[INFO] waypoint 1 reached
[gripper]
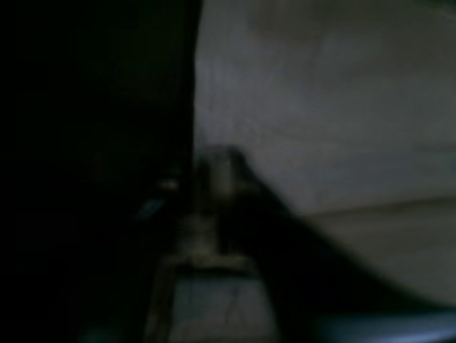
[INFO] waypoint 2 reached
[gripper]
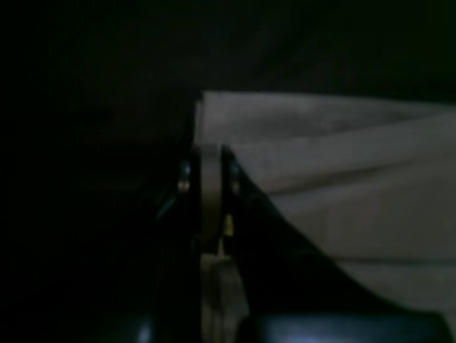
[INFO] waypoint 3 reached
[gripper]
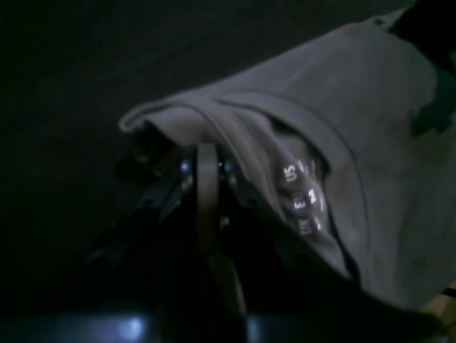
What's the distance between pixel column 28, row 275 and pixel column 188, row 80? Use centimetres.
About 12.6 centimetres
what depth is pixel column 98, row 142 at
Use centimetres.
About 12.6 centimetres
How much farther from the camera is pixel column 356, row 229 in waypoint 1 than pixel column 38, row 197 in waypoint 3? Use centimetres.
3.8 centimetres
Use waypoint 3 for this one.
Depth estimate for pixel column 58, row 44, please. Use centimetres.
About 12.3 centimetres
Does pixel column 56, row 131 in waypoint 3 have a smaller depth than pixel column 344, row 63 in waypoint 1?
Yes
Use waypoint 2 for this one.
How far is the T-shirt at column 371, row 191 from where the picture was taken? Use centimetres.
About 17.2 centimetres
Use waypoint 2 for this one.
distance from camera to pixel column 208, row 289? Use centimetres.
About 16.1 centimetres
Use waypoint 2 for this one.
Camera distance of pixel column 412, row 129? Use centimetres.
About 16.9 centimetres
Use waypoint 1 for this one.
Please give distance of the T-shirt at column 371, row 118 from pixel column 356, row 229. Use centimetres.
About 6.2 centimetres
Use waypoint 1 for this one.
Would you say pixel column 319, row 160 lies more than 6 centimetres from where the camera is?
Yes
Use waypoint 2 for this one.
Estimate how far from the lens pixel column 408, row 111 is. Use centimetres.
About 16.8 centimetres
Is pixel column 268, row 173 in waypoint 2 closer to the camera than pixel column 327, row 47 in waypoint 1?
No
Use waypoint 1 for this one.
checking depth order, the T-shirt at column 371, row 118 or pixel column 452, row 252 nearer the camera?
The T-shirt at column 371, row 118
